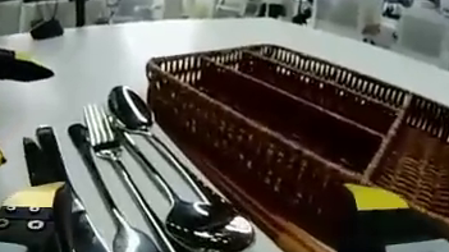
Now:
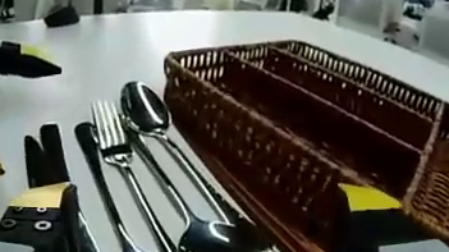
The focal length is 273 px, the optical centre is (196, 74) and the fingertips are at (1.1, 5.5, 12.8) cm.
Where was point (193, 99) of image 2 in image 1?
[173, 99]
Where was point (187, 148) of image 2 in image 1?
[169, 142]
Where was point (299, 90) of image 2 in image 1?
[271, 88]
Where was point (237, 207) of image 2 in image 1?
[216, 190]
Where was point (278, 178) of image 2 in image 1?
[250, 163]
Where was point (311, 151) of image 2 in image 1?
[282, 139]
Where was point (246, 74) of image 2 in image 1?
[222, 76]
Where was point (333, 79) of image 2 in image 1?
[304, 78]
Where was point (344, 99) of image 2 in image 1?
[314, 94]
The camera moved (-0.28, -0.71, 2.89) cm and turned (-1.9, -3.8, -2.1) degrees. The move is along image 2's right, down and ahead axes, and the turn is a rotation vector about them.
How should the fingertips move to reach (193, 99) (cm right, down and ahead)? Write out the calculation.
Same point in image 1: (173, 99)
Lens distortion: too large to triangulate
Depth ~ 23.7 cm
Right of the camera = (x - centre x) * depth / focal length = (193 - 196) * 23.7 / 273 = -0.3 cm
Down from the camera = (y - centre y) * depth / focal length = (99 - 74) * 23.7 / 273 = 2.2 cm
Offset = (right, down, depth) - fingertips = (-0.3, 2.2, 23.7) - (1.1, 5.5, 12.8) = (-1.4, -3.3, 10.9) cm
Would the fingertips close on that exact spot? no
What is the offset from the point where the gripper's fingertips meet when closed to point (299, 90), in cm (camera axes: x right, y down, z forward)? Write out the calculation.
Same point in image 1: (271, 88)
Lens distortion: too large to triangulate
Depth ~ 24.5 cm
Right of the camera ~ 9.8 cm
Down from the camera ~ 1.5 cm
Offset = (right, down, depth) - fingertips = (9.8, 1.5, 24.5) - (1.1, 5.5, 12.8) = (8.7, -4.0, 11.7) cm
Would the fingertips close on that exact spot? no
